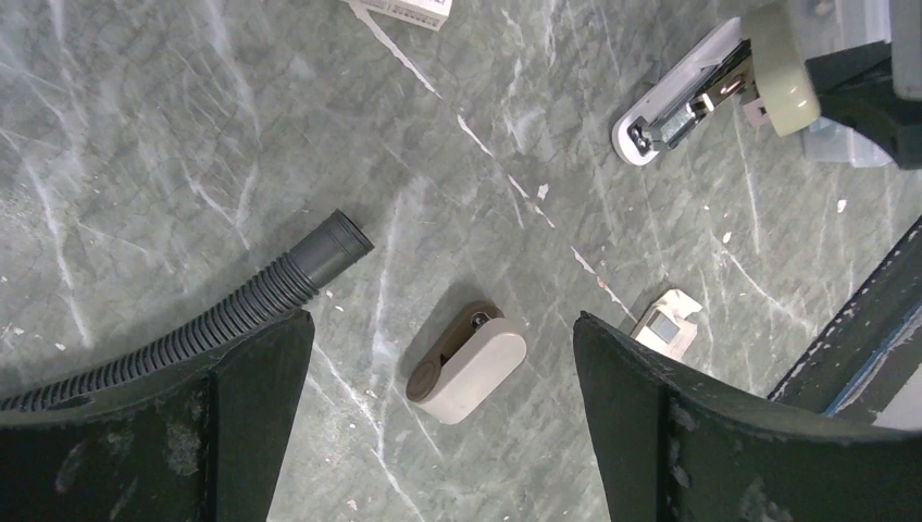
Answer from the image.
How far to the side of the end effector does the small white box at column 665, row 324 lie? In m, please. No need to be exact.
0.14 m to the right
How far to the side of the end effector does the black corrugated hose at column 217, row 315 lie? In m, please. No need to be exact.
0.10 m to the left
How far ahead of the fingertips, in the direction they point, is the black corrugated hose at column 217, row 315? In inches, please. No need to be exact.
About 1 in
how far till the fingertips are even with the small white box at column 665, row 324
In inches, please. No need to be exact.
About 3 in
